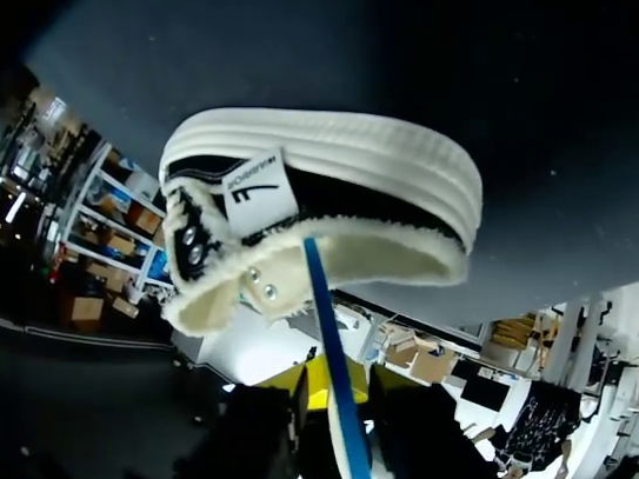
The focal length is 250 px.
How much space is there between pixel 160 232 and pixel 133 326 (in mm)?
2411

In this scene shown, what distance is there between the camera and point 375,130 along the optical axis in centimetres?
9.5

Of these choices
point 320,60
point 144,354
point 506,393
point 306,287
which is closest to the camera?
point 320,60

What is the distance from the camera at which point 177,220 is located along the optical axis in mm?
141

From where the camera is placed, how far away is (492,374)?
2.08 metres

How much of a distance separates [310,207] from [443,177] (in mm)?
55

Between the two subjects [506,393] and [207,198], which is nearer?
[207,198]

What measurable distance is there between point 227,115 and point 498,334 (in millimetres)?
2981

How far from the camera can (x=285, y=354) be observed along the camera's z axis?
333.6cm

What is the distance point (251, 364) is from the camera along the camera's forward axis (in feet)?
11.37

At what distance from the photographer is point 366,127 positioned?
0.10 metres

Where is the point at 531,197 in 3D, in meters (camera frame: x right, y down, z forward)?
(0.098, -0.024, 0.083)

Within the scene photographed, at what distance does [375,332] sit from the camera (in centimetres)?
128.8

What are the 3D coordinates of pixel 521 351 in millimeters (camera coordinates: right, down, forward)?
(2607, 1354, 2132)

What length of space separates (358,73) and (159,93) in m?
0.15

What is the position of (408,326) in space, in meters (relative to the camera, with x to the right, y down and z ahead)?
(0.499, 0.479, 1.253)

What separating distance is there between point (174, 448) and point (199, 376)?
5.017 feet

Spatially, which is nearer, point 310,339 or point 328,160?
point 328,160

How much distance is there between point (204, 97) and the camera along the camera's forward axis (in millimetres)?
127

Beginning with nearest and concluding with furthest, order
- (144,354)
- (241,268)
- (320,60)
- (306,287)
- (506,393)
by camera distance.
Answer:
(320,60)
(241,268)
(306,287)
(506,393)
(144,354)

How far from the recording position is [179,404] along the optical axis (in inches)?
123.73

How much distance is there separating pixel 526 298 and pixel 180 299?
0.28 meters

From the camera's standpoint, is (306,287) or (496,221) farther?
(306,287)
